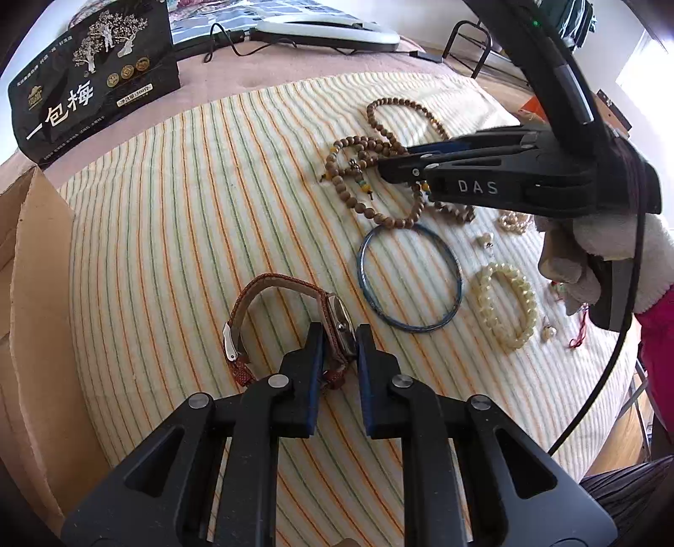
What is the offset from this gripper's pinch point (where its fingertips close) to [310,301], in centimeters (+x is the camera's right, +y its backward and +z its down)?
(-1.4, -0.1, -1.7)

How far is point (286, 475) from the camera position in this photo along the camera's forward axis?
93 mm

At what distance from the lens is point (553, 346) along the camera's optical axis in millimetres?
144

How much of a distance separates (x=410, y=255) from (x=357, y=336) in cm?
6.7

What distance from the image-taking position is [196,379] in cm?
10.5

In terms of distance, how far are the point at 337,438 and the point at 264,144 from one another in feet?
0.630

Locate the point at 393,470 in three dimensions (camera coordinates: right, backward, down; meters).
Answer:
(0.028, -0.100, 0.105)

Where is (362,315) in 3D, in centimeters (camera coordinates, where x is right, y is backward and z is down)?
(1.3, -13.3, 2.6)

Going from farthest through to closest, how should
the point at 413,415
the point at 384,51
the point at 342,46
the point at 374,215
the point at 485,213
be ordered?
the point at 384,51, the point at 342,46, the point at 485,213, the point at 374,215, the point at 413,415

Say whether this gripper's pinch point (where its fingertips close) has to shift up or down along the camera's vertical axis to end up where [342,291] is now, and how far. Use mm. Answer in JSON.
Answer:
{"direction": "up", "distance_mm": 21}

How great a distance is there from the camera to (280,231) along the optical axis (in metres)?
0.144

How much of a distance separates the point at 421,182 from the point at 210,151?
15.6 centimetres

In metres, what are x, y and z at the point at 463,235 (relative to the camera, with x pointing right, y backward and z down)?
(0.088, -0.167, -0.021)

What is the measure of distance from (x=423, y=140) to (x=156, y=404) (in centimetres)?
27.1

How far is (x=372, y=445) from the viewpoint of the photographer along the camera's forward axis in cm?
10.5

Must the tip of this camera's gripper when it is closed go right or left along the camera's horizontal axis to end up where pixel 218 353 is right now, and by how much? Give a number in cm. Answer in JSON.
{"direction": "left", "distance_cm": 5.8}

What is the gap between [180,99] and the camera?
198mm

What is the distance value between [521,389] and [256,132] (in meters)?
0.268

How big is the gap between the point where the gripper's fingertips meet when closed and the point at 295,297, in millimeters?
29

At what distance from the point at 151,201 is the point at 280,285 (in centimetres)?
11.4

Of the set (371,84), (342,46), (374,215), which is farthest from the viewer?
(342,46)

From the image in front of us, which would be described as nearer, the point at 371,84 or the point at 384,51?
the point at 371,84

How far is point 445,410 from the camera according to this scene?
6.6 centimetres

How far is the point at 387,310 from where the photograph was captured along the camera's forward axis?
0.136 m

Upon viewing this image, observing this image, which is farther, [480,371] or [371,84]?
[371,84]

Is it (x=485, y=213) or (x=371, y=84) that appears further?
(x=371, y=84)

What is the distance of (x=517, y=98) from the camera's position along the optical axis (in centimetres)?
127.6
